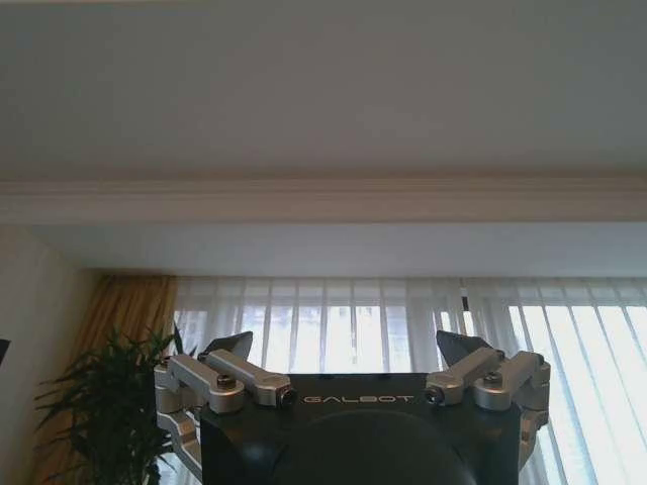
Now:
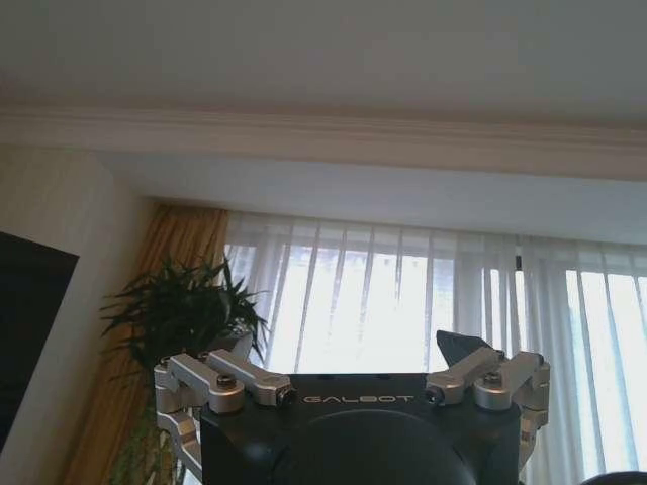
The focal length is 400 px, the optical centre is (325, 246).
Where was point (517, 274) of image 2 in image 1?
[465, 314]
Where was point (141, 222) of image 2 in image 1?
[81, 296]
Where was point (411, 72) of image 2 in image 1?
[347, 136]
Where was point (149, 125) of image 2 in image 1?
[89, 197]
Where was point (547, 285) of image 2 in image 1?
[494, 322]
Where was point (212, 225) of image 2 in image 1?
[160, 293]
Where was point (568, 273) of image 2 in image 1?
[511, 309]
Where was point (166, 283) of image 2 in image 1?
[111, 361]
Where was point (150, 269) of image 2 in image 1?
[92, 347]
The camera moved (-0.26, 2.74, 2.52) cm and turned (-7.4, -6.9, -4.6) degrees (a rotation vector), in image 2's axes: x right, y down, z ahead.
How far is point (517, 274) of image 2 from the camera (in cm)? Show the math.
Match in image 1: (465, 314)
Lens distortion: small
Corrected for the turn = (465, 314) rotated by (7.4, 6.9, 4.6) degrees = (515, 277)
Parallax in y = 277 - 274 = 3 px, too small to triangulate
Estimated depth: about 253.4 cm
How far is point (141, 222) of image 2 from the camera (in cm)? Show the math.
Match in image 1: (81, 296)
Lens distortion: small
Corrected for the turn = (81, 296) rotated by (7.4, 6.9, 4.6) degrees = (143, 226)
Parallax in y = 226 - 222 = 4 px, too small to triangulate
Estimated depth: about 259.5 cm
